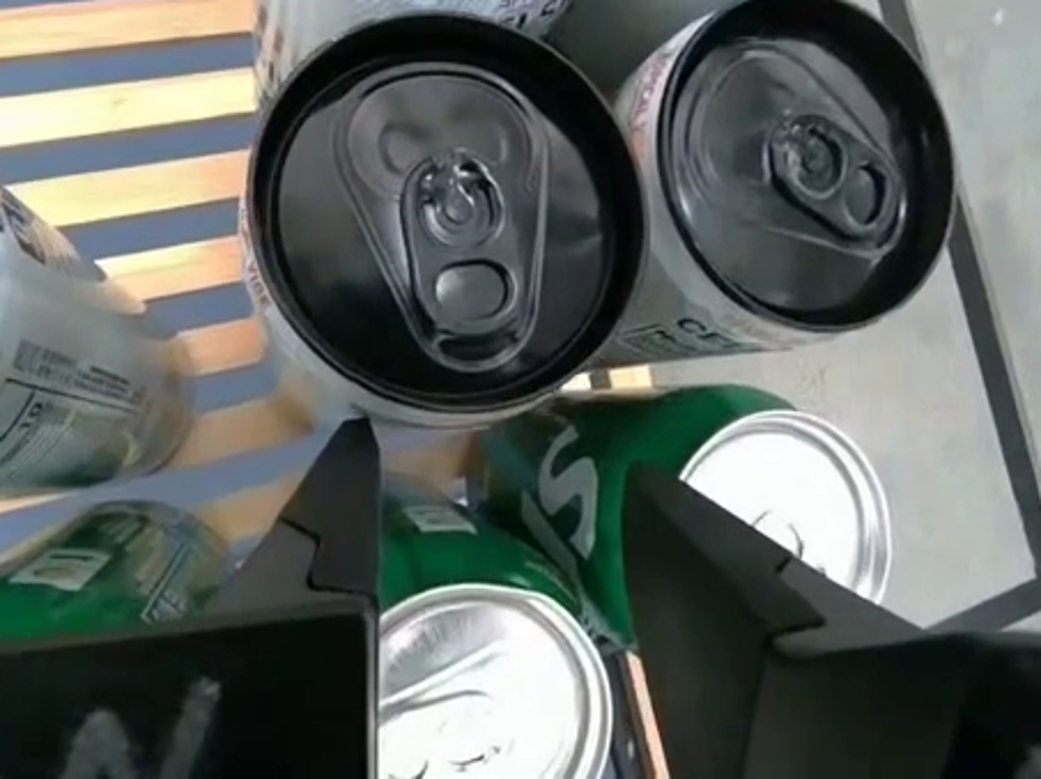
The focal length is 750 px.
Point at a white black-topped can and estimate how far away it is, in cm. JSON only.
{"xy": [444, 219], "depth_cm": 9.8}
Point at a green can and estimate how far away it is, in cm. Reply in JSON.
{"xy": [122, 571], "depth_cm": 14.9}
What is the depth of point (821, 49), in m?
0.115
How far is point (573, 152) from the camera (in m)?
0.105
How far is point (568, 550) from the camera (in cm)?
16.7
